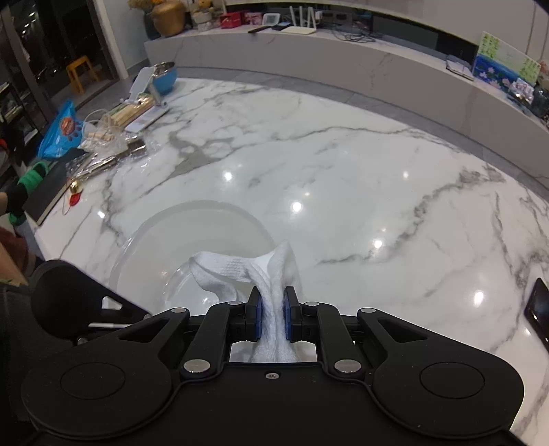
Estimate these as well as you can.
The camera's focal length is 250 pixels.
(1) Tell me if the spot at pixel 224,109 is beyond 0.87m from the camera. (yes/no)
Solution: no
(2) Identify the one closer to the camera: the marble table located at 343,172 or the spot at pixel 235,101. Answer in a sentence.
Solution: Of the marble table located at 343,172 and the spot at pixel 235,101, the lower depth value goes to the marble table located at 343,172.
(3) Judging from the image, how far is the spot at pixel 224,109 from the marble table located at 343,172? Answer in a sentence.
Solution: The direct distance between the spot at pixel 224,109 and the marble table located at 343,172 works out to 0.30m.
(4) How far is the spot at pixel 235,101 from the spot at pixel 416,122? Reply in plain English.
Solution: Straight-line distance, the spot at pixel 235,101 to the spot at pixel 416,122: 1.08m.
